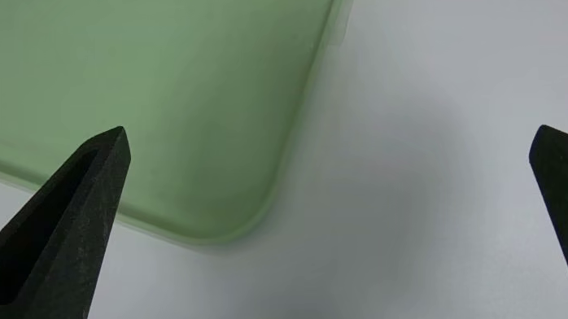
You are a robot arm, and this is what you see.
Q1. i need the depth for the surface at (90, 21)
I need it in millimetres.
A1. 278 millimetres

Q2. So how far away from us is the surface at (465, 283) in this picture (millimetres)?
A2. 222 millimetres

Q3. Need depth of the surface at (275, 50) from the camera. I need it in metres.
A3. 0.258 metres

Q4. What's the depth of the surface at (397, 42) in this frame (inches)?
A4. 9.9 inches

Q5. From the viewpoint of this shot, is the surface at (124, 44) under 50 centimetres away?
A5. yes

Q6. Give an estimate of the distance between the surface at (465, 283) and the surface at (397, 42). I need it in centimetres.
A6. 11.4 centimetres

